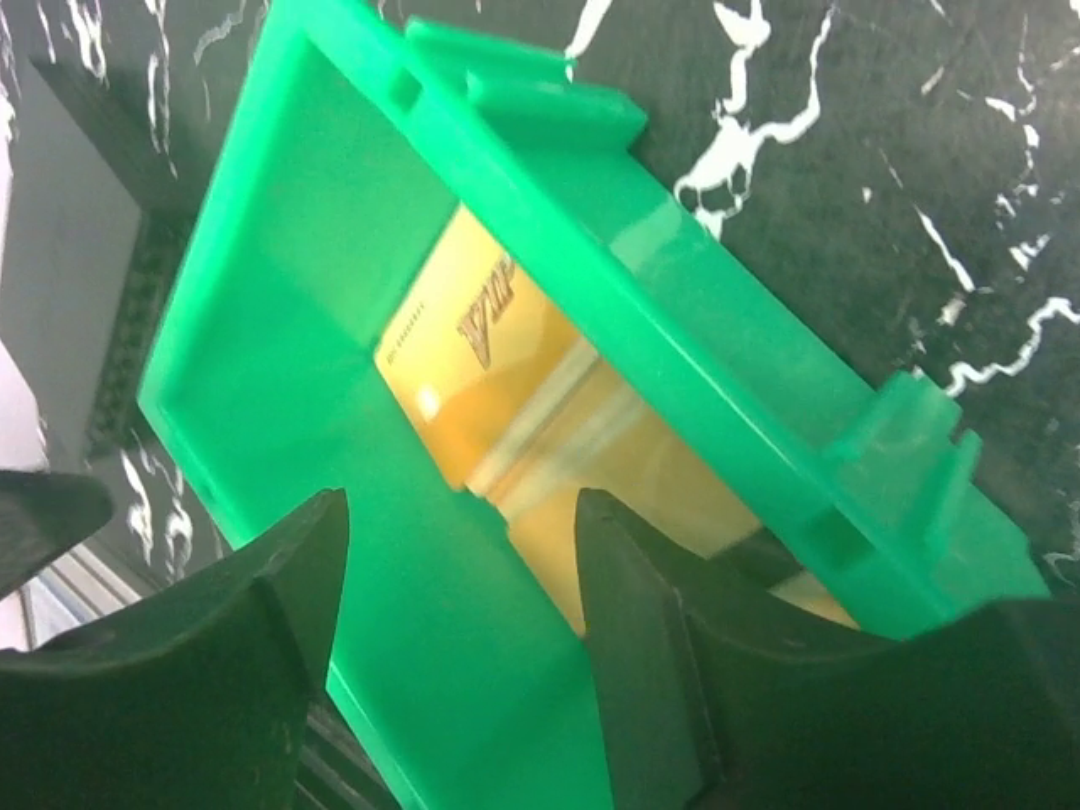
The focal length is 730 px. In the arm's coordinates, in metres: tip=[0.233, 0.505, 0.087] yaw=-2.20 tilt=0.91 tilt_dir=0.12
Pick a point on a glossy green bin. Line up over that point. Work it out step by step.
Glossy green bin: at (426, 118)
Where the gripper would land: (574, 441)
Offset right in the picture: about 0.013 m (as if seen from straight overhead; perspective puts the point's pixel left of the landing spot)
Offset up in the picture: about 0.070 m
Picture right, in the arm's axes = (cos(yaw), sin(yaw)) = (cos(-2.20), sin(-2.20)) = (-0.589, -0.808)
Picture up, in the arm's axes = (-sin(yaw), cos(yaw)) = (0.808, -0.589)
Move = offset right * picture right + offset up * picture up = 0.013 * (-0.589, -0.808) + 0.070 * (0.808, -0.589) = (0.049, -0.052) m
New position = tip + move = (0.233, 0.505) + (0.049, -0.052) = (0.282, 0.453) m
Distance to move = sqrt(0.049^2 + (-0.052)^2) = 0.071 m
Lined up to begin with (within 0.02 m)? 0.071 >= 0.02, so no
